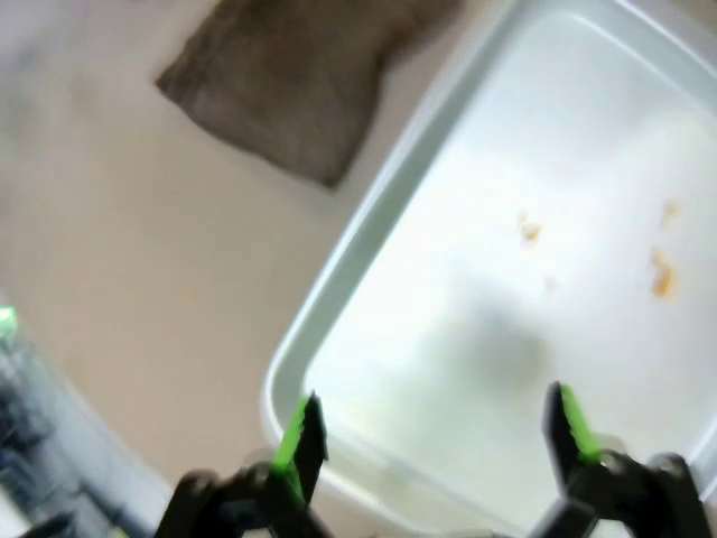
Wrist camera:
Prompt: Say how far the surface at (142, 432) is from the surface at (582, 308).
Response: Approximately 33.5 cm.

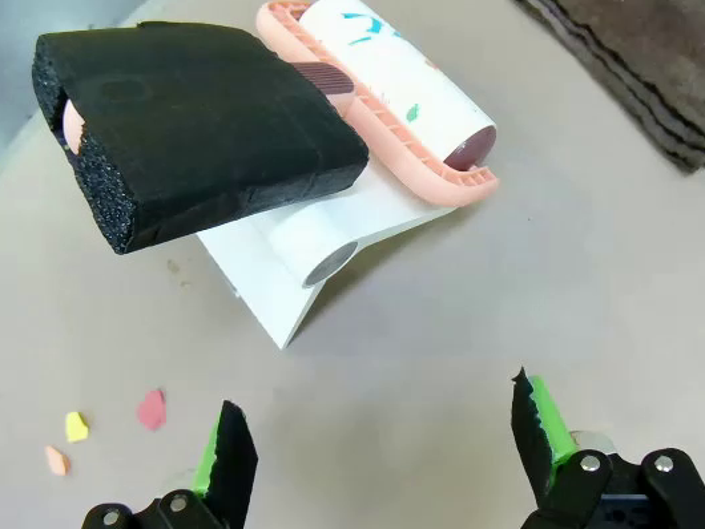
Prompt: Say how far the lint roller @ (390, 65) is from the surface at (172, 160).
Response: Approximately 12.3 cm.

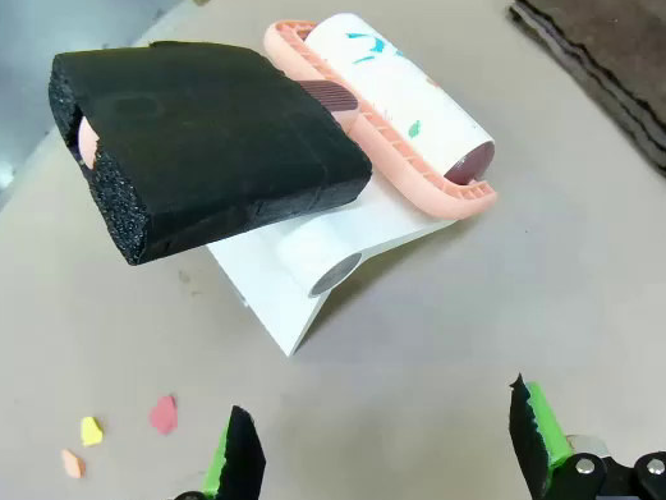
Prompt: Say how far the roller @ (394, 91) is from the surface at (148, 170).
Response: Approximately 12.8 cm.

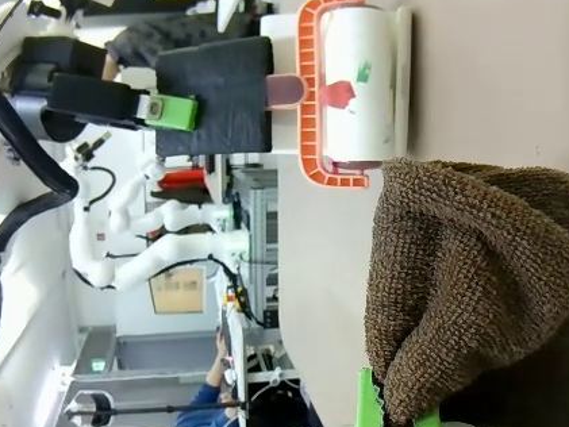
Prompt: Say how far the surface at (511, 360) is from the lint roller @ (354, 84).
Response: Approximately 21.8 cm.

